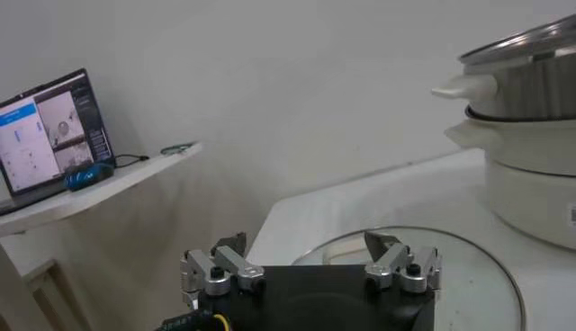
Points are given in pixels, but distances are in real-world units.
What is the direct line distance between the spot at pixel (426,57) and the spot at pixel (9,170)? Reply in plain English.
From the spot at pixel (426,57) to the spot at pixel (9,170) it is 43.9 inches.
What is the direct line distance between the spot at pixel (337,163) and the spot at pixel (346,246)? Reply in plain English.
From the spot at pixel (337,163) to the spot at pixel (346,246) it is 16.3 inches.
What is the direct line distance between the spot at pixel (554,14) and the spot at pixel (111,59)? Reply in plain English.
From the spot at pixel (554,14) to the spot at pixel (111,59) it is 39.5 inches.
